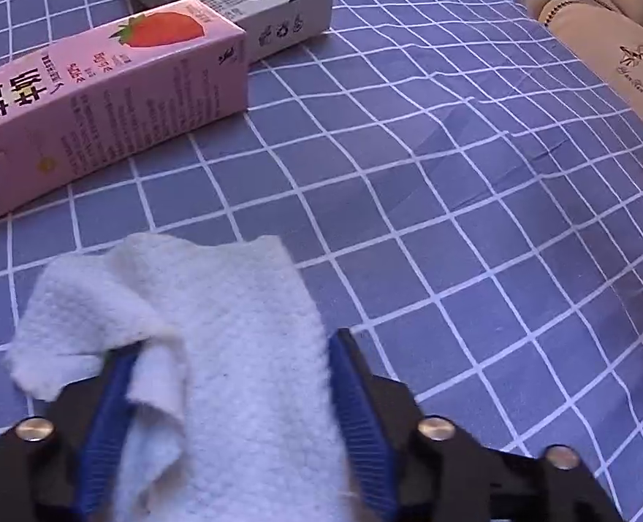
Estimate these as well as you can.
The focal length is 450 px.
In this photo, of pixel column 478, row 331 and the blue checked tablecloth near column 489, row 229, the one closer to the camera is pixel column 478, row 331.
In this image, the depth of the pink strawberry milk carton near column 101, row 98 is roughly 5.4 inches.
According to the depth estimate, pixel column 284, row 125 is 7.3 inches from the camera.
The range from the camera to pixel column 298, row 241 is 6.0 inches.
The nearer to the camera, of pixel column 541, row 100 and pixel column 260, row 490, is pixel column 260, row 490.
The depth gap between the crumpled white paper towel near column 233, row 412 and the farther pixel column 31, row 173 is 1.5 inches.
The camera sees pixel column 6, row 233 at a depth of 5.4 inches.
